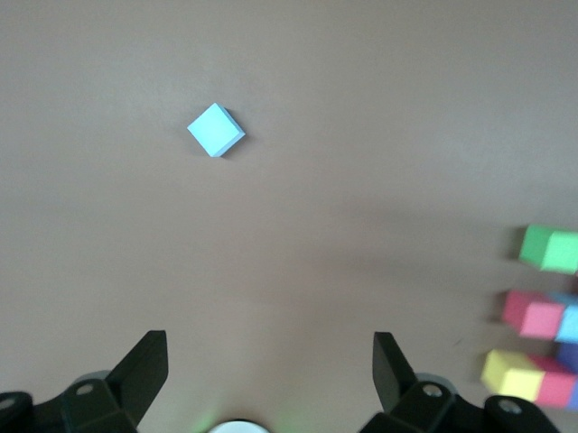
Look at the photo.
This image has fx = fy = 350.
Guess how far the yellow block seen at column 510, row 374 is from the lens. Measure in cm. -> 61.9 cm
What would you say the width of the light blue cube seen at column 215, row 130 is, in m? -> 0.064 m
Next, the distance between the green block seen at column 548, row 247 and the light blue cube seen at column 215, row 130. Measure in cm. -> 56.9 cm
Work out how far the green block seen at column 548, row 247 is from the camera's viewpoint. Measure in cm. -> 56.5 cm
